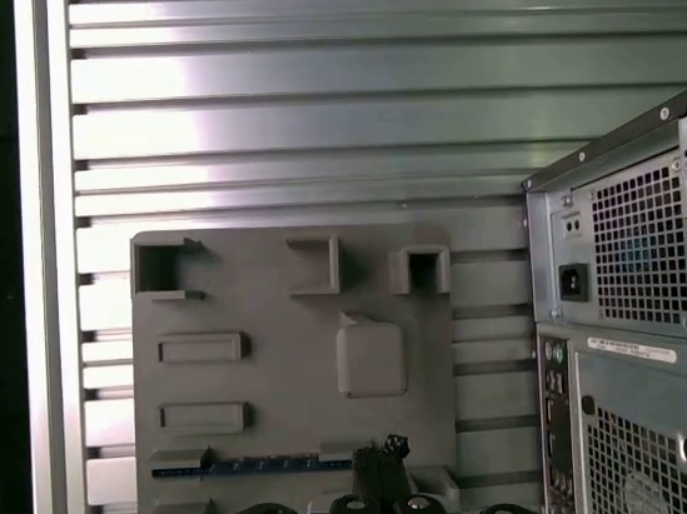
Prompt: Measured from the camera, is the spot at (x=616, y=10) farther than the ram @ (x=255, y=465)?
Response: yes

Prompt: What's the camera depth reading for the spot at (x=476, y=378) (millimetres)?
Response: The camera is 346 mm from the spot at (x=476, y=378).

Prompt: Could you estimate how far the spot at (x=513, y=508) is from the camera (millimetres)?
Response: 115 mm.

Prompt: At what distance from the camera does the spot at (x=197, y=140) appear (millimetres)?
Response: 348 mm.

